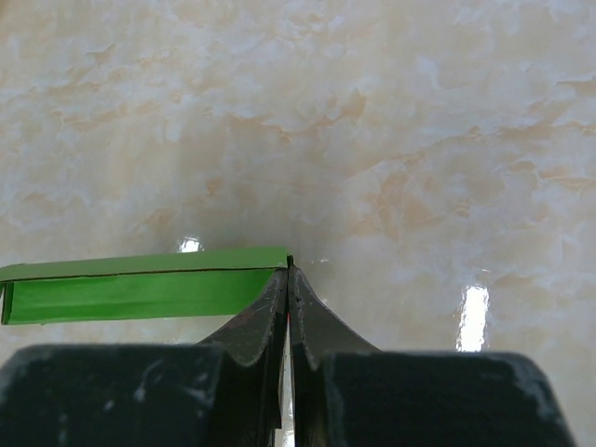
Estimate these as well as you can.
Question: depth from camera for pixel (20, 345)
Answer: 27.4cm.

Question: depth from camera for pixel (527, 77)
Answer: 22.7cm.

Question: depth from camera for pixel (152, 51)
Answer: 28.9cm.

Question: depth from camera for pixel (491, 182)
Answer: 22.2cm.

